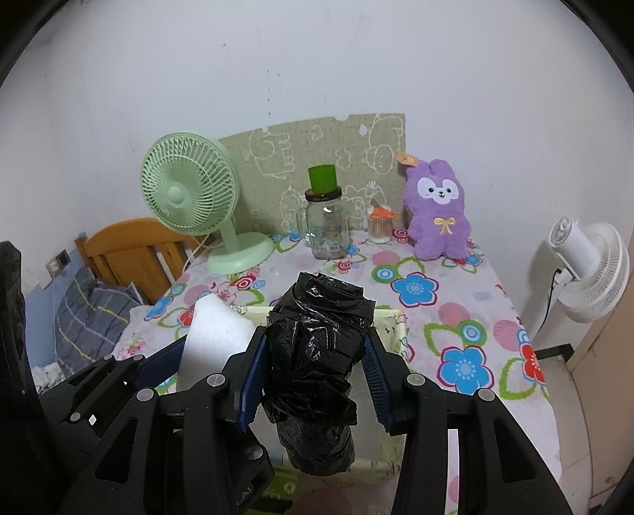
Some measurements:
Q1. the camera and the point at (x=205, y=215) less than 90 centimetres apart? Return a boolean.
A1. true

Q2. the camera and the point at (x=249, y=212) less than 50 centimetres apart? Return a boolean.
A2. false

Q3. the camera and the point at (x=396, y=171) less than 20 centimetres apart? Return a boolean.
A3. false

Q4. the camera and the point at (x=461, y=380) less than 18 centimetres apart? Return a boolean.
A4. false

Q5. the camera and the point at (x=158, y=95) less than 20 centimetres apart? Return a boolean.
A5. false

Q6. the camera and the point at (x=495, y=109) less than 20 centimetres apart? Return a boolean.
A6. false

